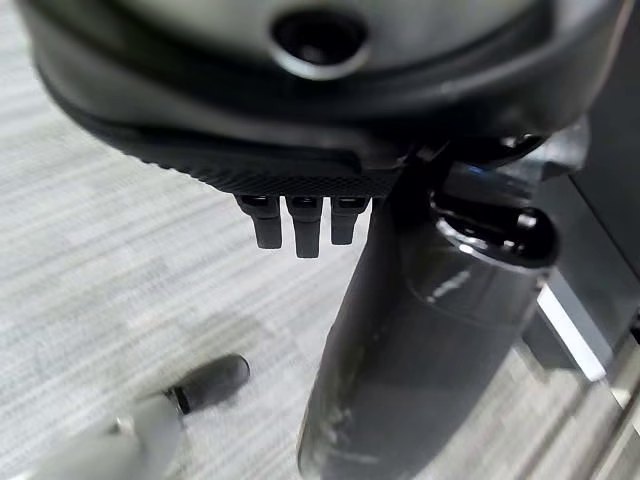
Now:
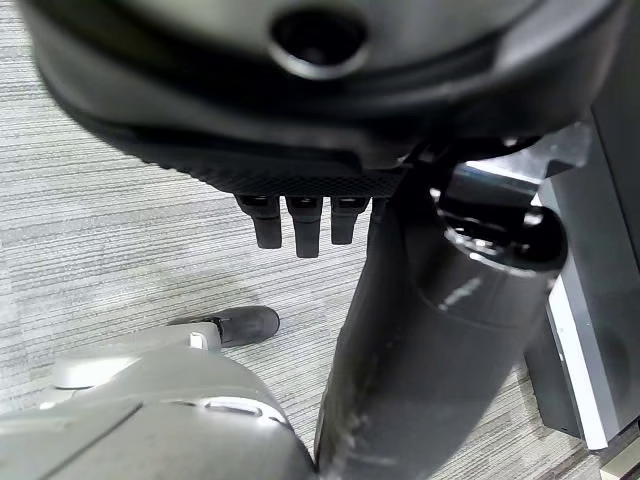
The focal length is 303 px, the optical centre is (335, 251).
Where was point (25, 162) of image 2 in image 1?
out of view
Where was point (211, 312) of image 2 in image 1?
[173, 378]
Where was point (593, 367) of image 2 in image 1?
[564, 300]
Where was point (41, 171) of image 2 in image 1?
out of view
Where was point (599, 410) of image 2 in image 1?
[584, 339]
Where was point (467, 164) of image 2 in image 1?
moved
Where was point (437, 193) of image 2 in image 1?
moved
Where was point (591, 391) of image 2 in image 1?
[570, 324]
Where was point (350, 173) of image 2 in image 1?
on the gripper
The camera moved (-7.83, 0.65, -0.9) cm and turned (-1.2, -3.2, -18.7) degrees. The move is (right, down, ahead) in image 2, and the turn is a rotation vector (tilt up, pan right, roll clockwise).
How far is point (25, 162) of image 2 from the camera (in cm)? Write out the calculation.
Same point in image 1: out of view, so can't triangulate
Depth by eye ≈ 49.4 cm
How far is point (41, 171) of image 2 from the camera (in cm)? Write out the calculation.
Same point in image 1: out of view, so can't triangulate
Depth by eye ≈ 50.1 cm
